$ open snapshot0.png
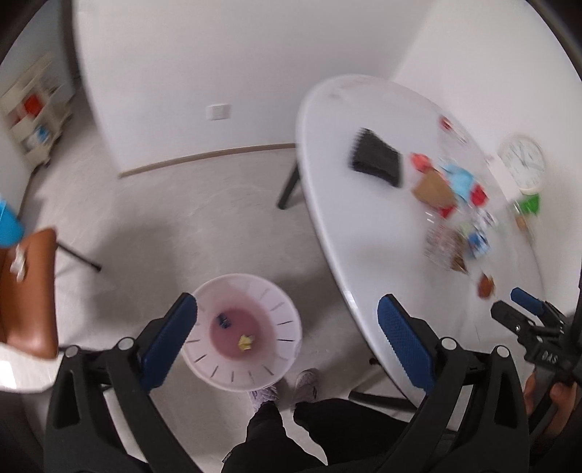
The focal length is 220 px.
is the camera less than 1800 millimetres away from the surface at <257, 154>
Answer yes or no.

Yes

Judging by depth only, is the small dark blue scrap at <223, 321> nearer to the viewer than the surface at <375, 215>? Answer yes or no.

No

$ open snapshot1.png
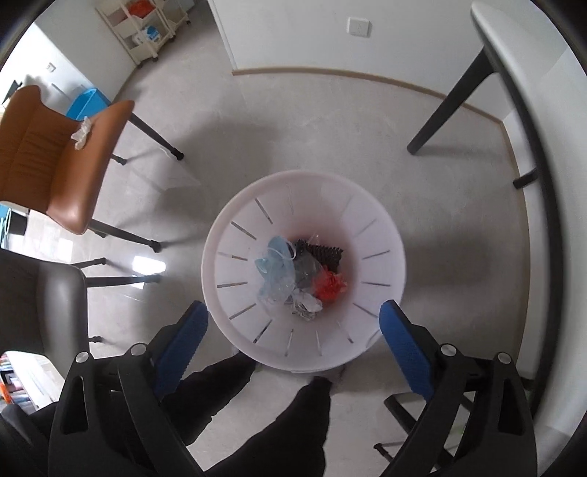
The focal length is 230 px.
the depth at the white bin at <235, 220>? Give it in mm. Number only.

351

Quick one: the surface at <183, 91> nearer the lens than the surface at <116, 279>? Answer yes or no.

No

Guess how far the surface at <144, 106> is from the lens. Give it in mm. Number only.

1037

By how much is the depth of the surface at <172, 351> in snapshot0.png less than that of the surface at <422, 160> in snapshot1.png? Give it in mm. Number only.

771

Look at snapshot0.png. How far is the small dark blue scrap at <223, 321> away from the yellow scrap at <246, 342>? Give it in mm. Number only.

96

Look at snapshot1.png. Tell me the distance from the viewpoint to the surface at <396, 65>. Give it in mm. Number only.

796

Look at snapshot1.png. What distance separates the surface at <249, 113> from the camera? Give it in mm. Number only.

942

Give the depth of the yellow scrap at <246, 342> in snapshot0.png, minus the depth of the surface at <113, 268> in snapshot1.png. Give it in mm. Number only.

-268

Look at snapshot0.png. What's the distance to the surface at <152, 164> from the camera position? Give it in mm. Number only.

1115

